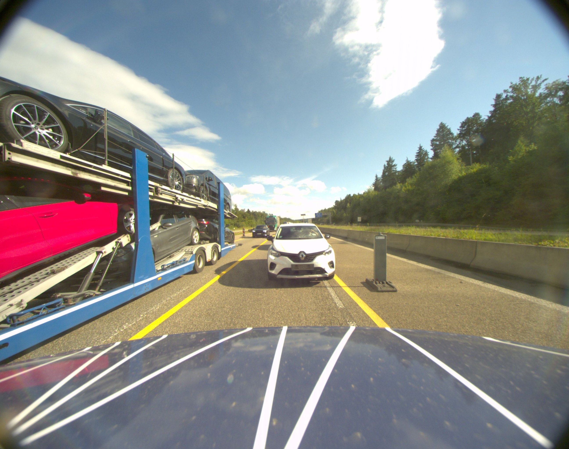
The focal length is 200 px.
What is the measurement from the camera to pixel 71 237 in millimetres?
3203

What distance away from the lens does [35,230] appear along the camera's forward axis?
2730mm

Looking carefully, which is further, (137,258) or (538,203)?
(538,203)

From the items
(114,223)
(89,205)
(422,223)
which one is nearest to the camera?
(89,205)

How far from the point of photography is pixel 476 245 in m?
6.36

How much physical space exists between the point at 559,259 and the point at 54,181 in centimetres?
929

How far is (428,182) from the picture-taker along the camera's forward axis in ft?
124

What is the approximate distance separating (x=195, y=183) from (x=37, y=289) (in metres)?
5.27

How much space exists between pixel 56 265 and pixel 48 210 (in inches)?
33.0

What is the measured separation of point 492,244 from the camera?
6.09 metres

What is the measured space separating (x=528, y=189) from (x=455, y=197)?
13.4 metres

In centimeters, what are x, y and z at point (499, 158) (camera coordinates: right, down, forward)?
(5232, -1669, 4877)

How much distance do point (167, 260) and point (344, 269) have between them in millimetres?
5644

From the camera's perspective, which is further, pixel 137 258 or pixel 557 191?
pixel 557 191

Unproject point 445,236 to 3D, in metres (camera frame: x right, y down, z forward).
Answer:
(6.98, 0.40, 8.74)

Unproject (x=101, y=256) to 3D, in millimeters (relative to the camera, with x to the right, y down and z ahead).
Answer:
(-3738, 597, 4062)

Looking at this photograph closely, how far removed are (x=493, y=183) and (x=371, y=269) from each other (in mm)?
35186

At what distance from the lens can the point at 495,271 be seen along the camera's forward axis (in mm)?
5534

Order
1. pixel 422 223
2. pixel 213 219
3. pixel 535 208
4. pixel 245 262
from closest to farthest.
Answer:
pixel 245 262
pixel 213 219
pixel 535 208
pixel 422 223

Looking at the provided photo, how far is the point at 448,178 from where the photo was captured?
116 ft

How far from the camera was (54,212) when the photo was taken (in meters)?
3.05

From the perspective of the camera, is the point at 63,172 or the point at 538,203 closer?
the point at 63,172

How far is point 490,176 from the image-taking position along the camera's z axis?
3042 centimetres
